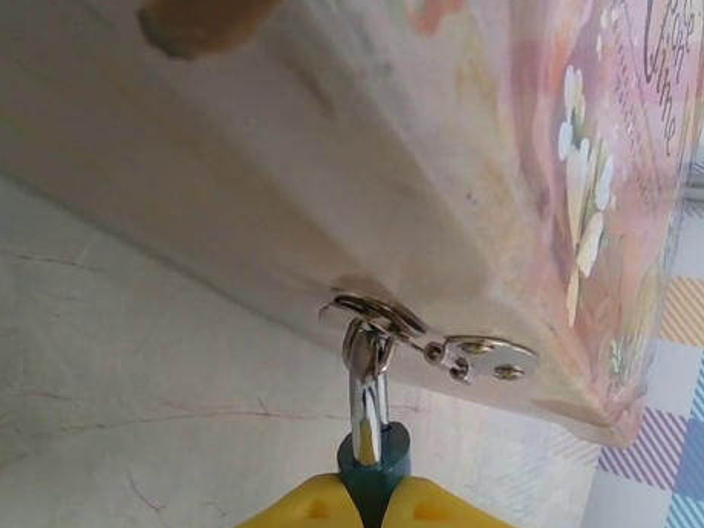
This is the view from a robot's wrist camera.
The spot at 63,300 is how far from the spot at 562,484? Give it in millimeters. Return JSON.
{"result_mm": 495}

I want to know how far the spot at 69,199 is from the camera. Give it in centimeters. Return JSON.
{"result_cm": 10.8}

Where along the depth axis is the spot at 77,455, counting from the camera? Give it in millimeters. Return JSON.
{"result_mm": 124}

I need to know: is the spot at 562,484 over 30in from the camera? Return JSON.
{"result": false}

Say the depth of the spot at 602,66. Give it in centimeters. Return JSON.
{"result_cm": 9.6}

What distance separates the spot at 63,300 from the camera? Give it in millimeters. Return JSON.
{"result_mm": 118}

